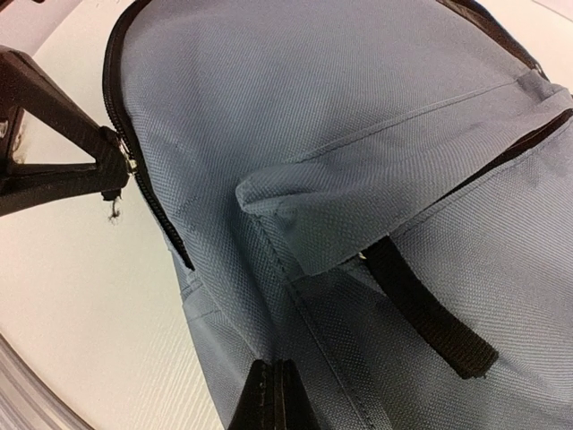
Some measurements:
### To reach the bag seen at [406, 322] in this image, which way should the black zipper track seen at [118, 107] go vertically?
Down

### left or right: the bag seen at [406, 322] position relative to gripper in the image?
Right

### jaws right of the black zipper track seen at [118, 107]?
Yes

### Would the fingertips go beyond being level with the black zipper track seen at [118, 107] if the gripper moved 5 cm the way it points?
No

